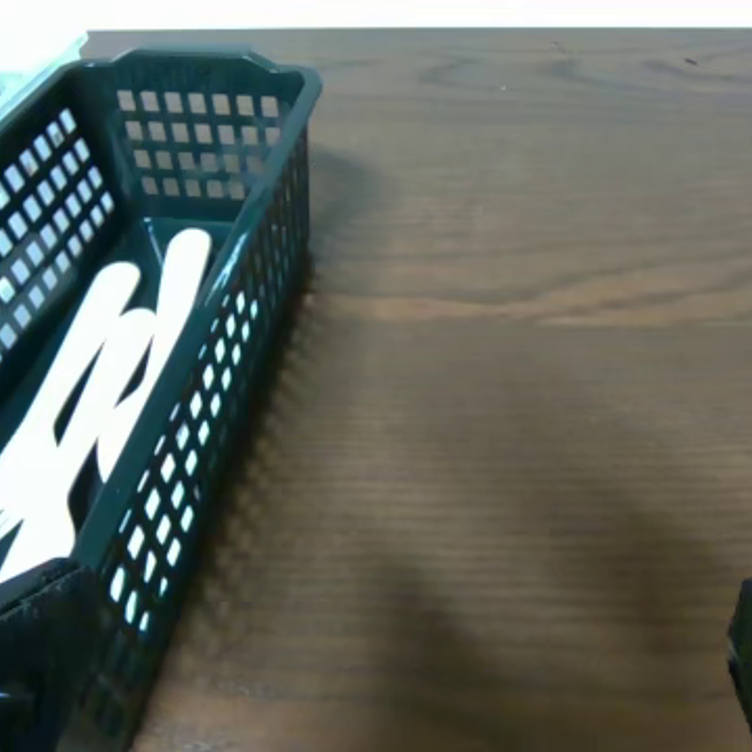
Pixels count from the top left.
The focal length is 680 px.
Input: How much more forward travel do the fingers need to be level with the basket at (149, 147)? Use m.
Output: The gripper's remaining advance to be level with the basket at (149, 147) is 0.282 metres.
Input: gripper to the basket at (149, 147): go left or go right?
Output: From the hand's current position, the basket at (149, 147) is to the left.
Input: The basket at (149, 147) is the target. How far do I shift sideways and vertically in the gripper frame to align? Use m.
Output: In the end effector's frame, pointing the fingers straight at the basket at (149, 147) calls for a shift of 0.132 metres to the left and 0.034 metres up.
